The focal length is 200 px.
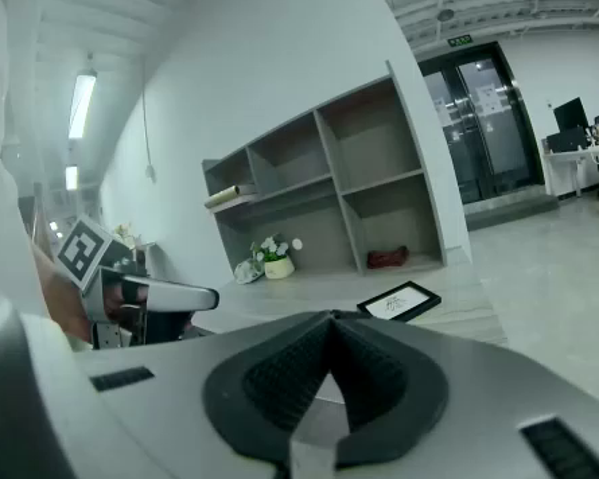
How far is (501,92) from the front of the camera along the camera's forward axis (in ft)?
5.51

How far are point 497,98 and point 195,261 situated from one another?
4.49 metres

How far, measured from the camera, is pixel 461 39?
1368mm

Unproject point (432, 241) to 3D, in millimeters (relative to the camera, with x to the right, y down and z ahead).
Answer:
(445, 19, 592)

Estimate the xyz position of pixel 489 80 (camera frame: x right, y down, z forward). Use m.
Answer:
(2.976, -2.467, 1.715)

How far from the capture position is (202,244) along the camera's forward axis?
1.31 metres

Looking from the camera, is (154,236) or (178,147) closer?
(178,147)

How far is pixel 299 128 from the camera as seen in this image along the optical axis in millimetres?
658

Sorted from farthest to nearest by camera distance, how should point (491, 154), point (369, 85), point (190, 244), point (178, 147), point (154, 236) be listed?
1. point (491, 154)
2. point (154, 236)
3. point (190, 244)
4. point (178, 147)
5. point (369, 85)

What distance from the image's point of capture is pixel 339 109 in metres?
0.57

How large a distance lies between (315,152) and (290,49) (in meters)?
0.49

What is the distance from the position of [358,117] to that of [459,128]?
3.17 meters

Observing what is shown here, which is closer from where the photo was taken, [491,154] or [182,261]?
[182,261]

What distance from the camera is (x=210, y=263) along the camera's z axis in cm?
131.4

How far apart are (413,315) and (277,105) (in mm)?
881

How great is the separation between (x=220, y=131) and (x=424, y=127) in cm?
97.6

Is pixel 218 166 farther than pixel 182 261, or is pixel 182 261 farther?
pixel 182 261

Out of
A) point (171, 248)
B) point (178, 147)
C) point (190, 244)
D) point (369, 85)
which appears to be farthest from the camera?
point (171, 248)

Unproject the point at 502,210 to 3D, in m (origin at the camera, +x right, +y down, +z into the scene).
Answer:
(2.956, -0.315, 2.060)

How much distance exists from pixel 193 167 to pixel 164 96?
0.76m

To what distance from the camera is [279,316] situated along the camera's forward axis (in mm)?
565

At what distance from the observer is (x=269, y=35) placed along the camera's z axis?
660mm

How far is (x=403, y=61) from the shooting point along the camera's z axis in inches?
17.85
